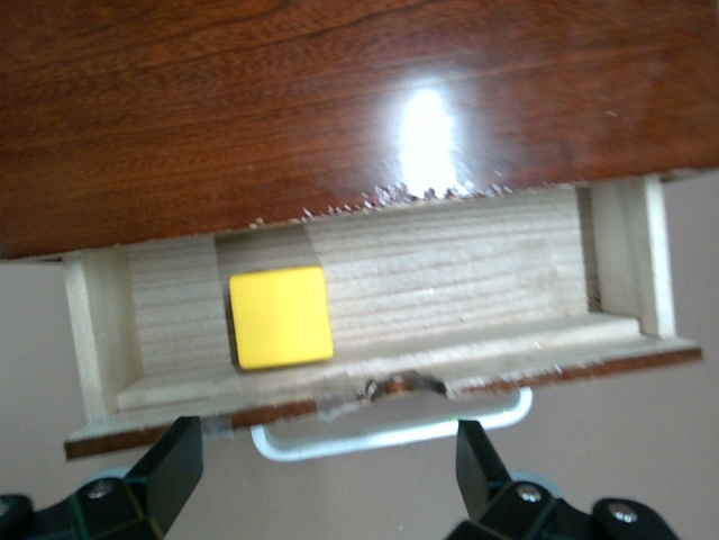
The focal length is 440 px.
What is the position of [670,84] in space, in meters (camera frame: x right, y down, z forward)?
(0.142, -0.086, 0.199)

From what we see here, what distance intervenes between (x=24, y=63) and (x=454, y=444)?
40.9cm

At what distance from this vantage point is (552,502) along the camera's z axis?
102 millimetres

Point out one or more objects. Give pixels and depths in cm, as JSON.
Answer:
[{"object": "pale drawer floor", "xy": [449, 281], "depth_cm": 27.9}, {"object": "block", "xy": [281, 317], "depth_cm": 22.3}]

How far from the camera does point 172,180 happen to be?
7.23 inches

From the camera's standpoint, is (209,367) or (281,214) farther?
(209,367)

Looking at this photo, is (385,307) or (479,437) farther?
(385,307)

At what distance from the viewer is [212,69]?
184 mm

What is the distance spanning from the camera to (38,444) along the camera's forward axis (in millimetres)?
375

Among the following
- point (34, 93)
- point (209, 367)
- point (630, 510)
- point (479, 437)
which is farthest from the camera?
point (209, 367)

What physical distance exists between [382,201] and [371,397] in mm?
99

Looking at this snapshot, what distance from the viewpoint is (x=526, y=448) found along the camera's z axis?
1.364 ft

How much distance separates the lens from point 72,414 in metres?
0.370

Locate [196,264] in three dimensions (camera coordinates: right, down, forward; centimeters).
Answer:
(-10.2, -0.4, 26.5)

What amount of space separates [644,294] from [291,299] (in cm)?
20.1

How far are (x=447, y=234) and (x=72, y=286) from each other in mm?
210

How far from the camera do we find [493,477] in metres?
0.114

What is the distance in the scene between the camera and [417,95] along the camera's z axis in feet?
0.627
